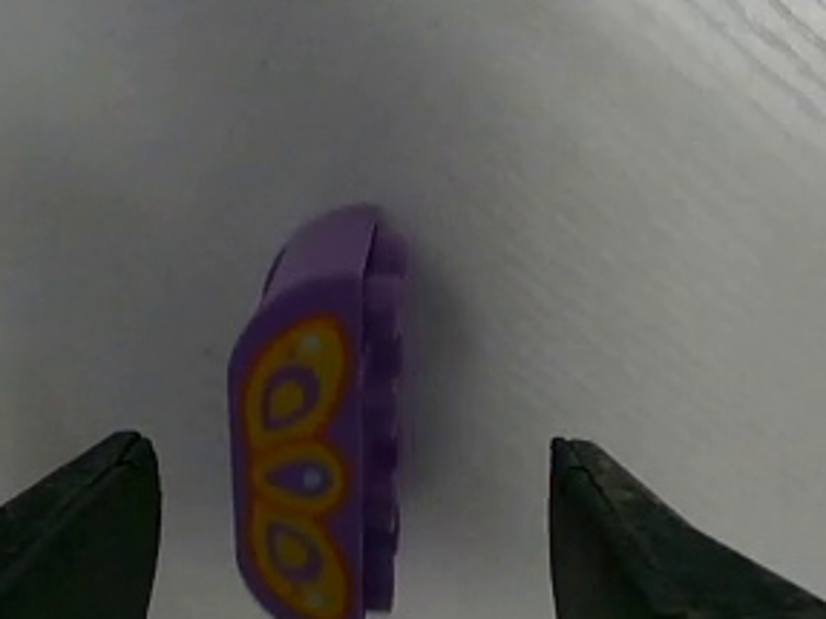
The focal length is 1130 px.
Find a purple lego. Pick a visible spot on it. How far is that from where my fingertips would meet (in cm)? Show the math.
Where the fingertips would meet: at (349, 463), depth ≈ 14.9 cm
Purple lego: at (312, 375), depth ≈ 15.8 cm
Ahead = object depth − fingertip depth = 15.8 − 14.9 = 0.9 cm
Right of the fingertips ≈ -0.6 cm
Down from the fingertips ≈ -1.1 cm
Straight-line distance = √(ahead² + right² + down²) = √(0.9² + (-0.6)² + (-1.1)²) = 1.5 cm
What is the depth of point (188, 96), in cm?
17.8
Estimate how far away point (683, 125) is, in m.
0.175
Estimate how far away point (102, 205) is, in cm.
18.6
